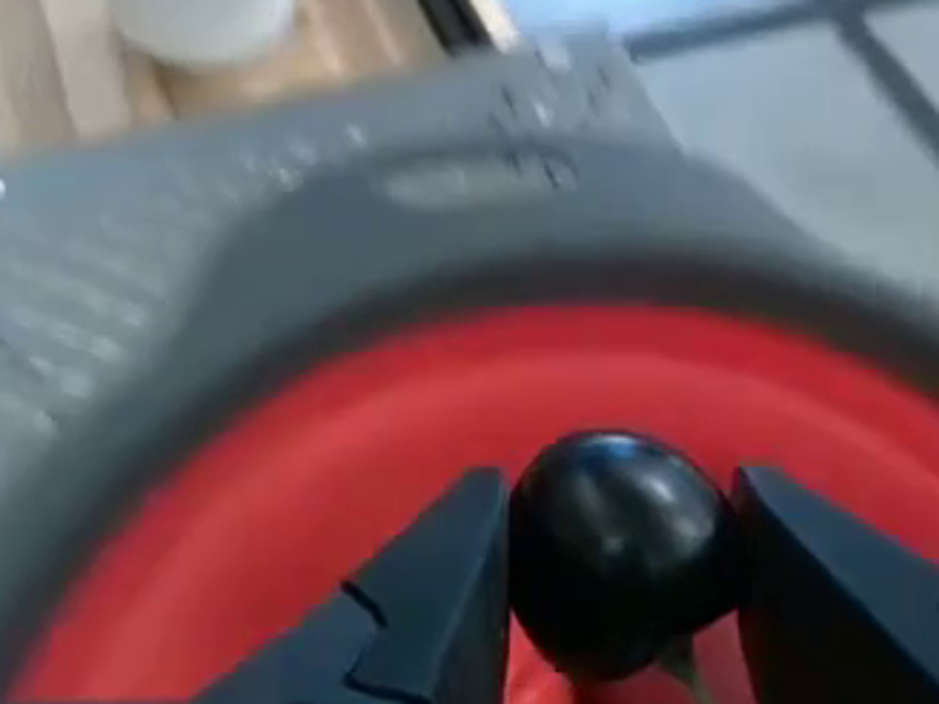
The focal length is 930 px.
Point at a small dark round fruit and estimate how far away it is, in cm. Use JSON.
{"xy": [628, 568], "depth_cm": 9.1}
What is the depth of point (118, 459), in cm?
13.3
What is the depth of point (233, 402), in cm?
14.5
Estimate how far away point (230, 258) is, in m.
0.149
